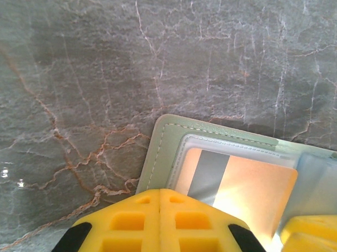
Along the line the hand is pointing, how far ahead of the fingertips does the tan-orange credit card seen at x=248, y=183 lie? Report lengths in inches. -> around 0.4 inches
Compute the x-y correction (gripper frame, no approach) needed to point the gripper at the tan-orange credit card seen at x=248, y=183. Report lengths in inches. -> 1.6 inches right; 0.0 inches up
